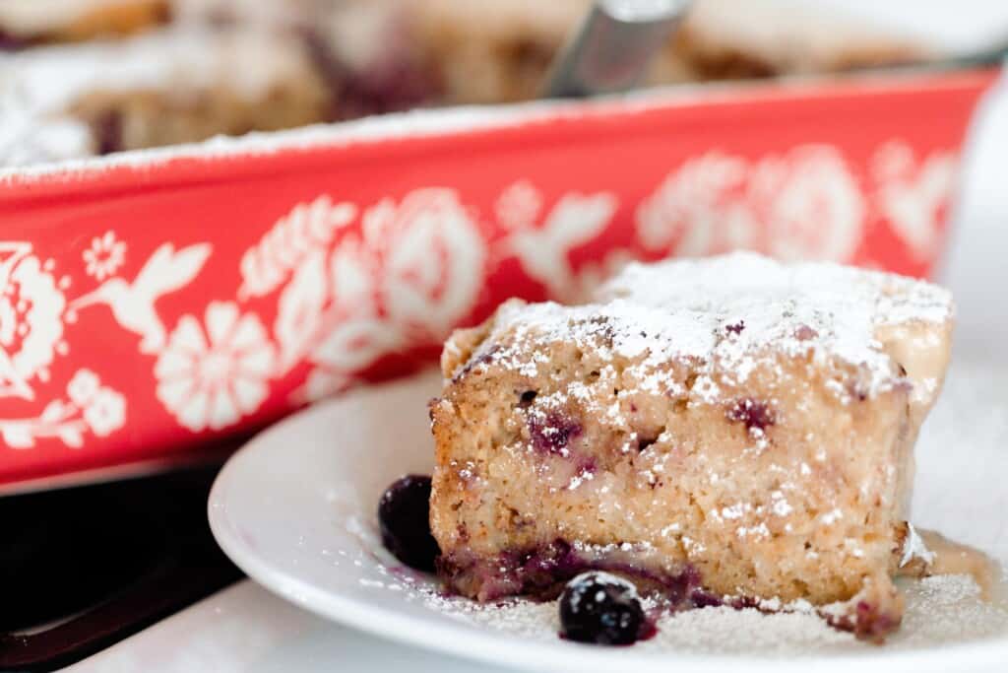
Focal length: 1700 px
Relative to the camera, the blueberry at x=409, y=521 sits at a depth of 24 centimeters.
